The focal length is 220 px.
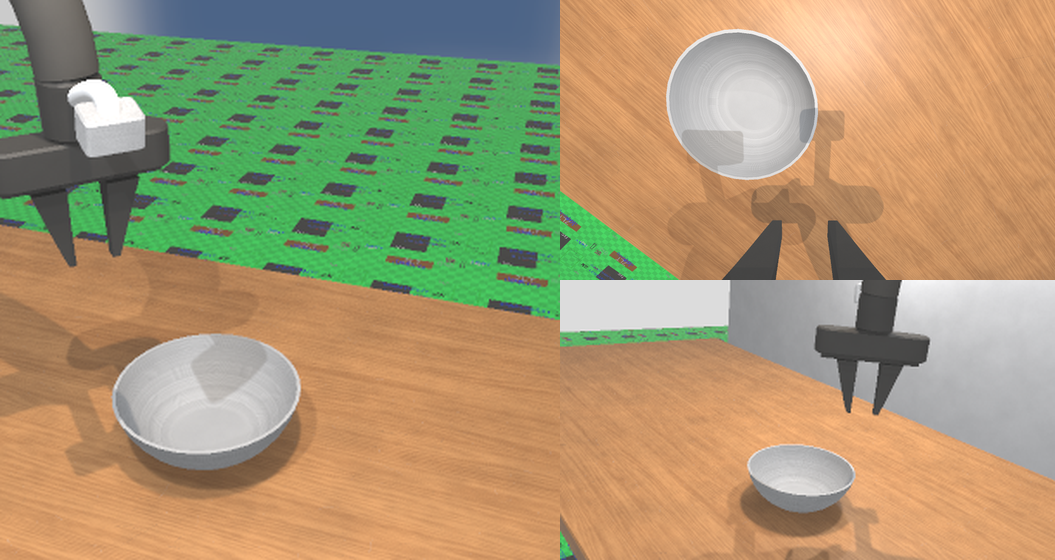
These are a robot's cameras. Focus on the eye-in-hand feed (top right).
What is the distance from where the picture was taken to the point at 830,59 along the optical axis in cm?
27.1

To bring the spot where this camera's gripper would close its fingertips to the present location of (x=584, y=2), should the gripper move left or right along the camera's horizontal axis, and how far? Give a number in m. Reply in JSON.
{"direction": "left", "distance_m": 0.248}

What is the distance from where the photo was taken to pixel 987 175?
31.7 centimetres

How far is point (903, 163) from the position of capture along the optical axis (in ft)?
1.016

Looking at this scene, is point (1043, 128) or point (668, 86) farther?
point (1043, 128)

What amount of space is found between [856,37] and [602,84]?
314mm

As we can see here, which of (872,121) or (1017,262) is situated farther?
(1017,262)

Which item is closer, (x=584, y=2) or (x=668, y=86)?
(x=668, y=86)

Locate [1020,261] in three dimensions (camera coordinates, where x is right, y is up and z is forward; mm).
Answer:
(341, -194, 359)

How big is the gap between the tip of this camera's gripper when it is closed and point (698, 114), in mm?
196

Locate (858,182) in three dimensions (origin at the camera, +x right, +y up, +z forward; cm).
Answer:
(7.2, -6.0, 31.7)

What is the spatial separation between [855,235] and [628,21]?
0.405m

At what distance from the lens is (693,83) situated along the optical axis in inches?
9.79

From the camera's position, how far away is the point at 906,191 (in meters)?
0.322

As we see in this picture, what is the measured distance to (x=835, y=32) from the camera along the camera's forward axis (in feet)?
0.863

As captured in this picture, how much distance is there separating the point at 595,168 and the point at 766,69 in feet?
0.901

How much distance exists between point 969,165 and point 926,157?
0.214 ft

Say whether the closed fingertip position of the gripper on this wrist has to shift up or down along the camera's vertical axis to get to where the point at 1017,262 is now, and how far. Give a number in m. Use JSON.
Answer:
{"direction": "down", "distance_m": 0.142}

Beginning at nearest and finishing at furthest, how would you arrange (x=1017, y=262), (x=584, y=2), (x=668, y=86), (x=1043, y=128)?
(x=668, y=86)
(x=584, y=2)
(x=1043, y=128)
(x=1017, y=262)

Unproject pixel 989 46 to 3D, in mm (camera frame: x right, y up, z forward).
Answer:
(219, 113, 270)

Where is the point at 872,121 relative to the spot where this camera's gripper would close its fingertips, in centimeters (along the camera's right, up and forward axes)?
(8.7, 8.1, 15.1)

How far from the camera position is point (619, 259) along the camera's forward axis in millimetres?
1241

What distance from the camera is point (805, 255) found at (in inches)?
13.80

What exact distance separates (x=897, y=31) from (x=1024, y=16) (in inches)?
5.81

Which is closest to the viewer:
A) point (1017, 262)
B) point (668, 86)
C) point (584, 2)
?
point (668, 86)

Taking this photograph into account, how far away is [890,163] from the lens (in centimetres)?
31.0

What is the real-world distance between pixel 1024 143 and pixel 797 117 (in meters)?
0.310
